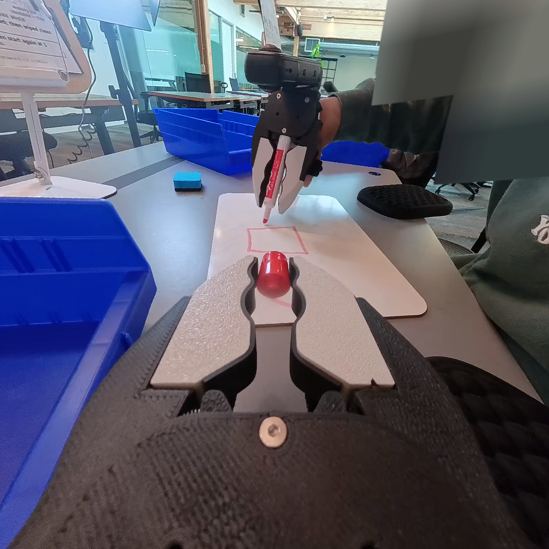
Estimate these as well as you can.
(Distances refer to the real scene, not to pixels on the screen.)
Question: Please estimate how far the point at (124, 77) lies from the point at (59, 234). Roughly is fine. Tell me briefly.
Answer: Just about 83 cm.

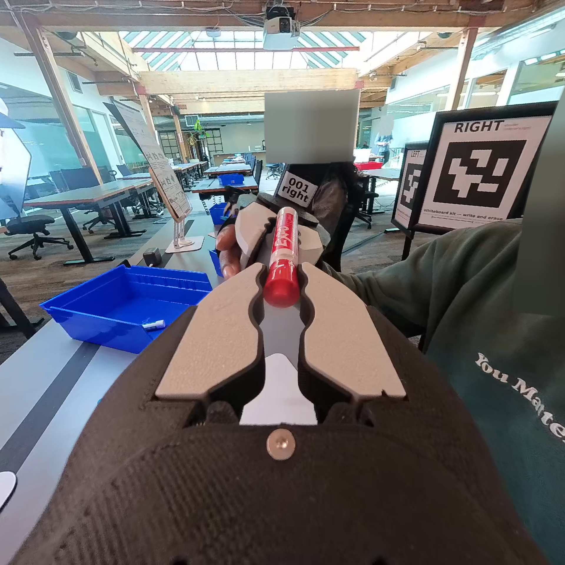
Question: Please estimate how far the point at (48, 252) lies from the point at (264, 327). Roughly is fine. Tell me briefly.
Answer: Just about 432 cm.

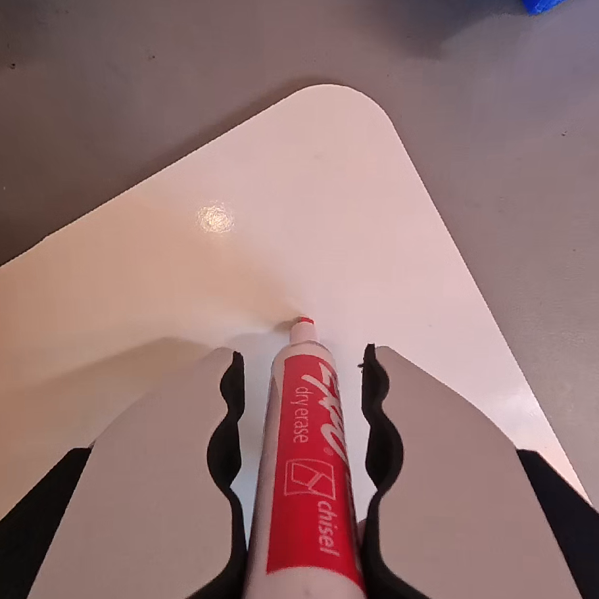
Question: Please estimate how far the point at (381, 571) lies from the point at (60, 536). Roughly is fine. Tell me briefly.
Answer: Just about 5 cm.

